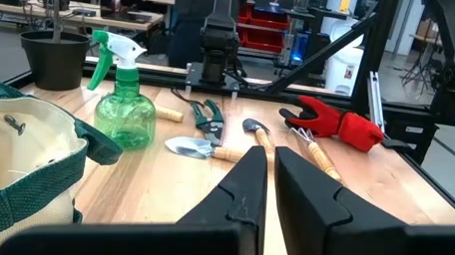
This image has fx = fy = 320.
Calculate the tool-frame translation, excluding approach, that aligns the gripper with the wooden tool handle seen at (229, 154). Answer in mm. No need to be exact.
Left 29 mm and down 175 mm
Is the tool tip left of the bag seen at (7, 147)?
No
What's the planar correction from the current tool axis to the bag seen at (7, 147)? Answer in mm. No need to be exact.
Left 201 mm and down 64 mm
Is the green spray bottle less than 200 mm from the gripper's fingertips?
No
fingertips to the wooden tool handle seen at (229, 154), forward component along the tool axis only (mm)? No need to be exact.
332 mm
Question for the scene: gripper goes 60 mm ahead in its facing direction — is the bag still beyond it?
Yes
